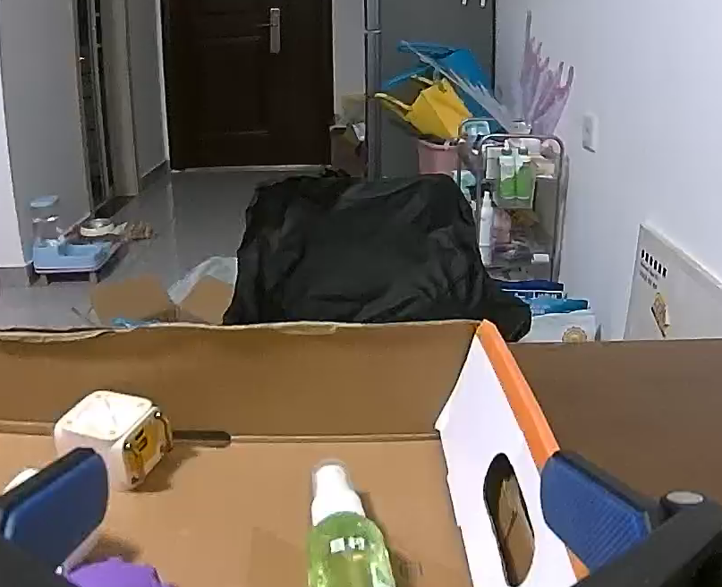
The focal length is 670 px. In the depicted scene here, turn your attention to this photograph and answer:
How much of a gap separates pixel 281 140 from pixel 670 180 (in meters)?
3.635

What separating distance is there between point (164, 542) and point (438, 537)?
12.4cm

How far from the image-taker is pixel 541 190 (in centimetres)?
184.0

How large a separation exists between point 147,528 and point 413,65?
2609 mm

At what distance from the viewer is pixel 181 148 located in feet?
14.847

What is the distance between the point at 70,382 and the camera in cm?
33.8

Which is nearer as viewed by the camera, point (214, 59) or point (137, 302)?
point (137, 302)

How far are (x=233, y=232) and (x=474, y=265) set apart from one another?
2042 mm

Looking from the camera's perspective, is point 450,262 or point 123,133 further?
point 123,133

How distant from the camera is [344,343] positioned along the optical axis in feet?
1.094

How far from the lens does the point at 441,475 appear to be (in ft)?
1.066

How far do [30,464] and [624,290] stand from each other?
136.7 centimetres

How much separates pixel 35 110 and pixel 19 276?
2.398 feet

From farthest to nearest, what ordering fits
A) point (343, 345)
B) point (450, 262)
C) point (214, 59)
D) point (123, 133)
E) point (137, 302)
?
point (214, 59)
point (123, 133)
point (137, 302)
point (450, 262)
point (343, 345)

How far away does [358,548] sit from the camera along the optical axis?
237mm

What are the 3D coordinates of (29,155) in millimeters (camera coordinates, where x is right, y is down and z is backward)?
(-1406, -595, -2556)

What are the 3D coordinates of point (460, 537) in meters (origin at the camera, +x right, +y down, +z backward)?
(0.045, 0.109, -0.284)

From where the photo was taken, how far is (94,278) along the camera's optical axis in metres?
2.586

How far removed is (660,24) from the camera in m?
1.175

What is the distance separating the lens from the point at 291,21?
4.228m

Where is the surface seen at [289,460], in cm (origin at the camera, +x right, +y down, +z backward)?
(-3.7, 8.7, -33.8)

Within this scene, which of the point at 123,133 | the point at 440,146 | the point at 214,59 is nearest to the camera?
the point at 440,146
